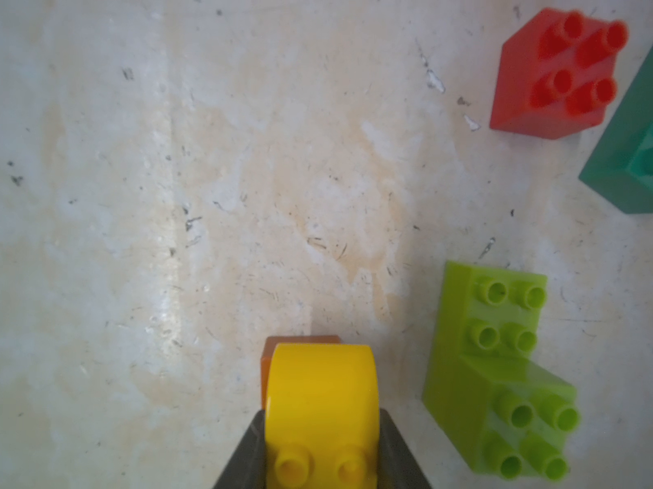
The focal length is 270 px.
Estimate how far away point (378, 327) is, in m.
0.121
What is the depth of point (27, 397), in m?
0.111
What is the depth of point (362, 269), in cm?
11.7
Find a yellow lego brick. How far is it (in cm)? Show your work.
Location: (322, 391)
Endpoints: (265, 416), (378, 416)
Span in pixels = 378 - 265 = 113 px
Actual span ≈ 3.1 cm
Distance from the camera = focal length × actual span / span in pixels = 270 × 3.1 / 113 = 7.4 cm
